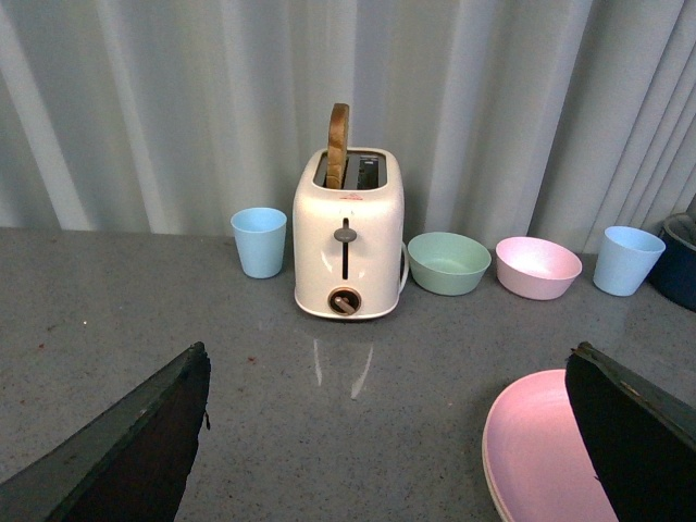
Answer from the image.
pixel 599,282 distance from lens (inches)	25.6
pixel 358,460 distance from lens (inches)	15.4
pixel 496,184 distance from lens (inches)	27.1
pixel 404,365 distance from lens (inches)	19.6
